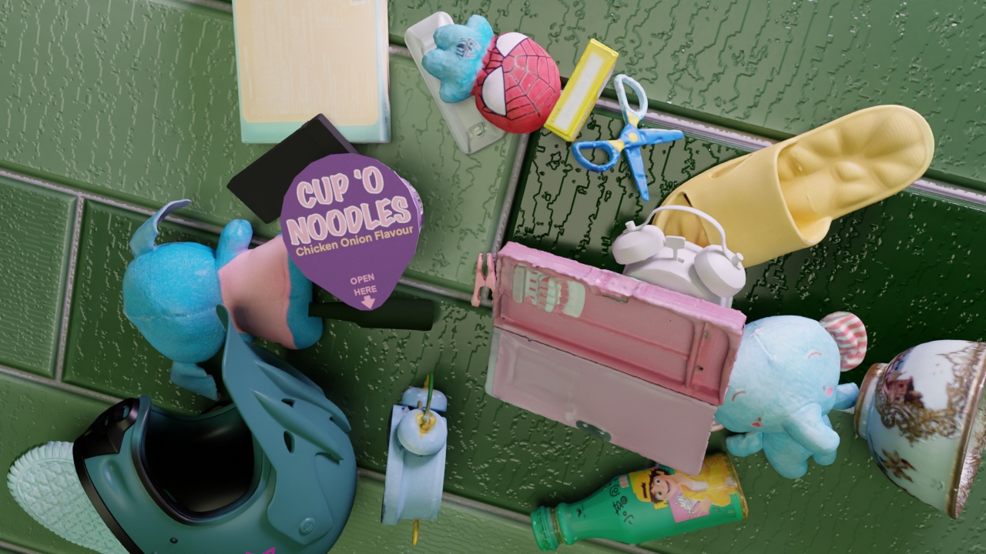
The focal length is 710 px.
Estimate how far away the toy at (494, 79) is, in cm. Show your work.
Edges: (433, 35), (559, 97)
Physical size across the view ≈ 12.9 cm
Size in pixels = √((559 − 433)² + (97 − 35)²) = 140 px
Distance from the camera = focal length × physical size ÷ size in pixels = 710 × 12.9 ÷ 140 = 65.4 cm
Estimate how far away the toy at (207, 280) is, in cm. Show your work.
Edges: (187, 199), (283, 346)
Physical size across the view ≈ 17.9 cm
Size in pixels = √((283 − 187)² + (346 − 199)²) = 176 px
Distance from the camera = focal length × physical size ÷ size in pixels = 710 × 17.9 ÷ 176 = 72.2 cm
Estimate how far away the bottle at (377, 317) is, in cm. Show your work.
Edges: (308, 309), (438, 315)
Physical size across the view ≈ 13.0 cm
Size in pixels = √((438 − 308)² + (315 − 309)²) = 130 px
Distance from the camera = focal length × physical size ÷ size in pixels = 710 × 13.0 ÷ 130 = 71.0 cm
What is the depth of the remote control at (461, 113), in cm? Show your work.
Edges: (423, 19), (486, 146)
Physical size across the view ≈ 13.7 cm
Size in pixels = √((486 − 423)² + (146 − 19)²) = 142 px
Distance from the camera = focal length × physical size ÷ size in pixels = 710 × 13.7 ÷ 142 = 68.5 cm
